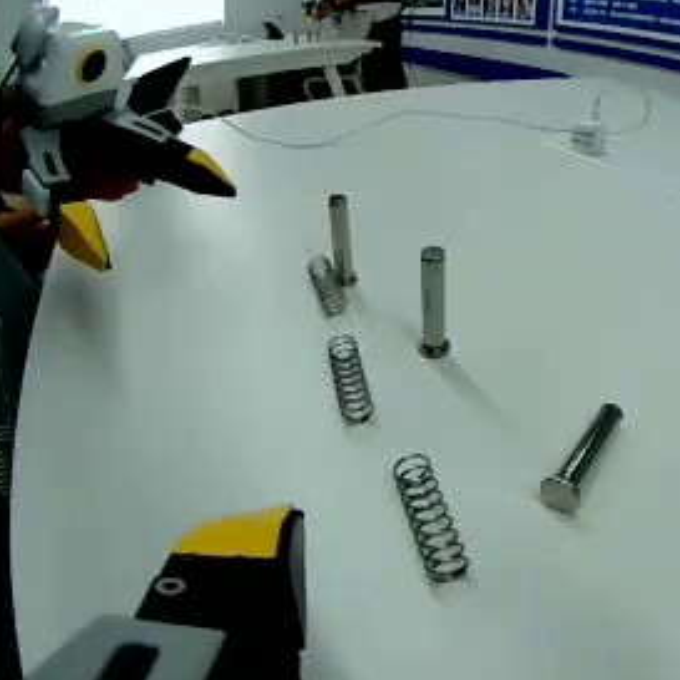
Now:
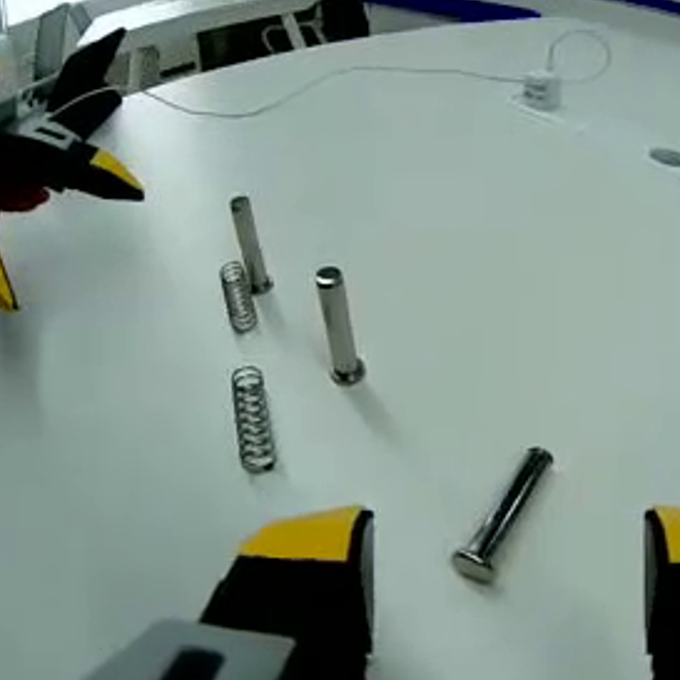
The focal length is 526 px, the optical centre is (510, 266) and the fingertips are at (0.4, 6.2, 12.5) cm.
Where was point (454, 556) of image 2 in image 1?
[542, 485]
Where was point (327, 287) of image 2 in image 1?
[431, 263]
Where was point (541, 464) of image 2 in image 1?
[613, 417]
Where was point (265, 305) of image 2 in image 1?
[351, 294]
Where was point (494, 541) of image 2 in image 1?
[581, 468]
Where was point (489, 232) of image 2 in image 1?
[550, 249]
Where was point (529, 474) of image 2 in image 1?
[604, 423]
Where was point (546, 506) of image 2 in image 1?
[618, 452]
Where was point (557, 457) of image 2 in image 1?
[625, 414]
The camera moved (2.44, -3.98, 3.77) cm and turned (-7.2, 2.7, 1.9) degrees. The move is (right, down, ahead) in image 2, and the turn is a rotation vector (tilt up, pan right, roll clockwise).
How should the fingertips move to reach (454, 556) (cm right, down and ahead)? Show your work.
Match in image 1: (542, 485)
Lens distortion: too large to triangulate
Depth ≈ 15.7 cm
Right of the camera ≈ -1.9 cm
Down from the camera ≈ 9.8 cm
Offset = (right, down, depth) - fingertips = (-1.9, 9.8, 15.7) - (0.4, 6.2, 12.5) = (-2.3, 3.6, 3.2) cm
Between the fingers? no
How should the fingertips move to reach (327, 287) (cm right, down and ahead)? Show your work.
Match in image 1: (431, 263)
Lens distortion: small
With the camera's turn undone = (431, 263) rotated by (7.2, -2.7, -1.9) degrees = (403, 199)
Parallax in y = 199 - 287 = -88 px
Pixels from centre = 199 - 266 = -67 px
Depth = (focal length · move down - pixels from centre · move ahead) / parallax = (526 · (-3.98) - (-67) · 3.77) / (-88) = (-2093.48 - (-252.59)) / (-88) = -1840.89 / (-88) = 20.9 cm
Right of the camera ≈ -7.6 cm
Down from the camera ≈ 0.9 cm
Offset = (right, down, depth) - fingertips = (-7.6, 0.9, 20.9) - (0.4, 6.2, 12.5) = (-8.0, -5.3, 8.4) cm
Between the fingers? no
